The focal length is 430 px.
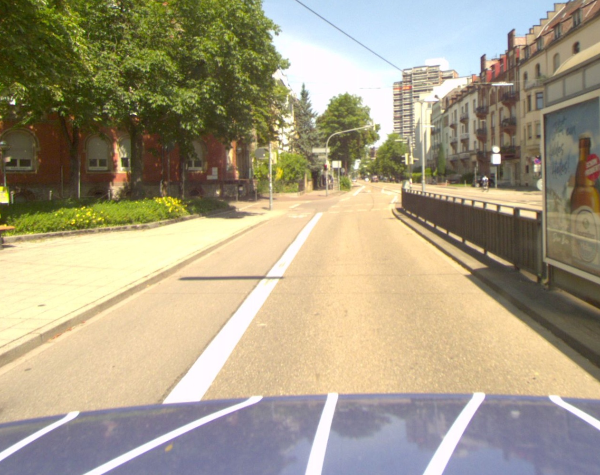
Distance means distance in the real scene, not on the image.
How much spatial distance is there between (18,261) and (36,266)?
653mm

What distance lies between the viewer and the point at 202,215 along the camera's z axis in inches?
699

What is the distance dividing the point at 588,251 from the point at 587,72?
1.87 m

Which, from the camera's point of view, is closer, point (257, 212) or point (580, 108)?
point (580, 108)

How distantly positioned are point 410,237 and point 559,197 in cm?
709

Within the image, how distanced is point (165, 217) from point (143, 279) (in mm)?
7209

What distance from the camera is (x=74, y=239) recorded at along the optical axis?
11301 millimetres

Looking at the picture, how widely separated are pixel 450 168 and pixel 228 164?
50.7 metres

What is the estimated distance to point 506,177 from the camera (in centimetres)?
5718

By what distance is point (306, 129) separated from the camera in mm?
49841

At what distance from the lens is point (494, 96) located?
59.4 meters

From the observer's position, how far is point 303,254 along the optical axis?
32.3 ft

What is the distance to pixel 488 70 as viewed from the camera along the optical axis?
6146 cm

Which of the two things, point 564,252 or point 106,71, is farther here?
point 106,71

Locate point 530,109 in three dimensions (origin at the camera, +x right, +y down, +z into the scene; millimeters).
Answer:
(26452, -14529, 45911)

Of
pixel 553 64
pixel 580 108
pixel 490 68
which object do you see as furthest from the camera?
pixel 490 68

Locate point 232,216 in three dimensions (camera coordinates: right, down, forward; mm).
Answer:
(-2926, -1011, 19746)

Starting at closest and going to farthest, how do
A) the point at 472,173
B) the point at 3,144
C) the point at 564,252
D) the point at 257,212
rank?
1. the point at 564,252
2. the point at 257,212
3. the point at 3,144
4. the point at 472,173

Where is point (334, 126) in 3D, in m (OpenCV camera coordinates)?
(4.75, -14.64, 55.25)

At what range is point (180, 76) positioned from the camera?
744 inches

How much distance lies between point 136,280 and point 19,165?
25.1 meters

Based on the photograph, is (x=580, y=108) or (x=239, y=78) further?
(x=239, y=78)

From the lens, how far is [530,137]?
4577cm
